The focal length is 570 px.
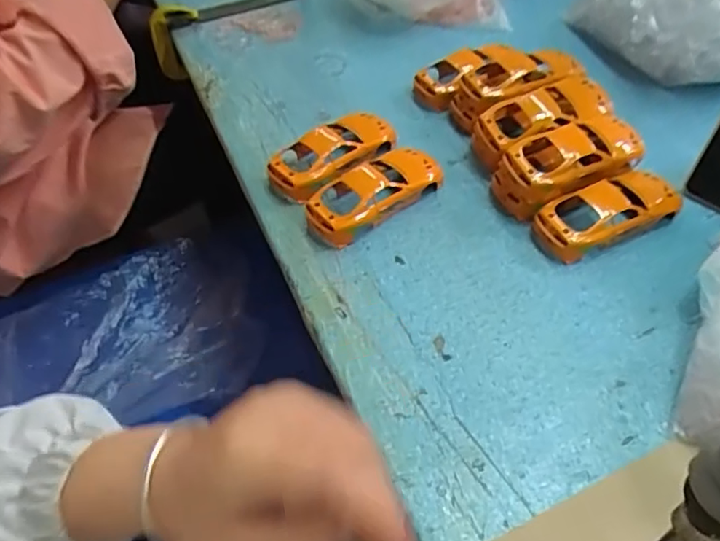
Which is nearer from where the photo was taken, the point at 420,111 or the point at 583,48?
the point at 420,111

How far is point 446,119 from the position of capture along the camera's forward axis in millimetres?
581

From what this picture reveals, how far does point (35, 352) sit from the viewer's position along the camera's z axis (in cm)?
74.3

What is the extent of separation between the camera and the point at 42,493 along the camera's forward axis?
29.6cm

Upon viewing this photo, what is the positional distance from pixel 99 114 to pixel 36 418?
1.326 feet

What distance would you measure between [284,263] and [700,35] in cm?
47.4

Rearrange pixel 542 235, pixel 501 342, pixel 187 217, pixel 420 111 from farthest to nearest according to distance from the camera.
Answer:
pixel 187 217, pixel 420 111, pixel 542 235, pixel 501 342

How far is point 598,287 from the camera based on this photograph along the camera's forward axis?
0.440m

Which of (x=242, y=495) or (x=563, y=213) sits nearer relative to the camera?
(x=242, y=495)

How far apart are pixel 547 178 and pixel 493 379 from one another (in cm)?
17.8

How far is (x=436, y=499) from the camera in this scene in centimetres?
34.6

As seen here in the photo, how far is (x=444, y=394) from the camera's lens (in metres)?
0.389

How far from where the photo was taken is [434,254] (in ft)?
1.523

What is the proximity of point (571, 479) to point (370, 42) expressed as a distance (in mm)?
540

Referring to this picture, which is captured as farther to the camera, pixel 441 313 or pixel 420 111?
pixel 420 111

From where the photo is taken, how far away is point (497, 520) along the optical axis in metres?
0.336

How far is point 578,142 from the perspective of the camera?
49.5 cm

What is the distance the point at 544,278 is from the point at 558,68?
25.1 centimetres

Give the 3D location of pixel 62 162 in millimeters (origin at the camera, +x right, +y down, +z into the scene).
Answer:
(-346, -126, 688)

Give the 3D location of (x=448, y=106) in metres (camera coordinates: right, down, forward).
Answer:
(0.090, -0.165, 0.577)

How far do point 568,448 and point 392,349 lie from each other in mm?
134

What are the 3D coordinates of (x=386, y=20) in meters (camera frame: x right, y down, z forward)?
(0.033, -0.300, 0.688)

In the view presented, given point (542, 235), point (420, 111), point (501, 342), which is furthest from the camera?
point (420, 111)
